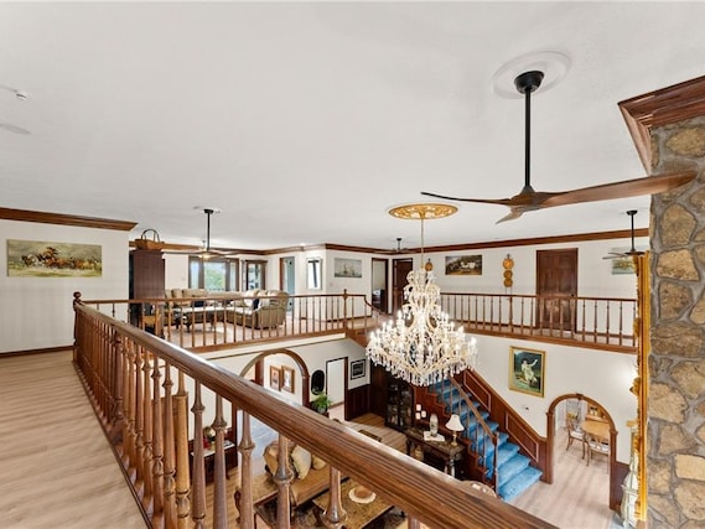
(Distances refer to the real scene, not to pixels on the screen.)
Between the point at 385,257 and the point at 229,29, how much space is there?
9.91m

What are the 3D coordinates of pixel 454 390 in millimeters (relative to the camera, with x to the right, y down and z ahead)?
(2245, 2792, 7684)

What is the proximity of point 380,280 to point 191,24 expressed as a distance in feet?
33.9

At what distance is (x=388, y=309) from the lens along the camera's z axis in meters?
11.3

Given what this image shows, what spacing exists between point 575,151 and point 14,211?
22.7 feet

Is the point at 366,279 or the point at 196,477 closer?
the point at 196,477

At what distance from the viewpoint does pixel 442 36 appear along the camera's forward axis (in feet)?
4.63

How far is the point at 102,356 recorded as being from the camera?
2767 millimetres

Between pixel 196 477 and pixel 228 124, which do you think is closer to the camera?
pixel 196 477

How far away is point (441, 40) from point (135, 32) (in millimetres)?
1242

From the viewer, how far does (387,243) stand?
8.90 meters

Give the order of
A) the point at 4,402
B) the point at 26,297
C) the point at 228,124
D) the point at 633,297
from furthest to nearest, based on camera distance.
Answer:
the point at 633,297 > the point at 26,297 > the point at 4,402 > the point at 228,124

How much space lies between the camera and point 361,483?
0.55 metres

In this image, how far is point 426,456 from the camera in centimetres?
682

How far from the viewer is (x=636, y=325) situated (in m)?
2.61

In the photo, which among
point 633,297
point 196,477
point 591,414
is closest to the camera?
point 196,477

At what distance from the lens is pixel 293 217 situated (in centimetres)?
532

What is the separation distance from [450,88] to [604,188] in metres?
0.89

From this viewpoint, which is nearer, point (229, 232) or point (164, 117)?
point (164, 117)

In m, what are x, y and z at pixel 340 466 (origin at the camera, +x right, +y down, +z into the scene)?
(-0.02, 0.35, 0.60)

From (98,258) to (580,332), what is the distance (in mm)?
8970

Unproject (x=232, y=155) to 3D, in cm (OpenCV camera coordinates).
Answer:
(-96, -87, 276)

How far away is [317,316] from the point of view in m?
9.64
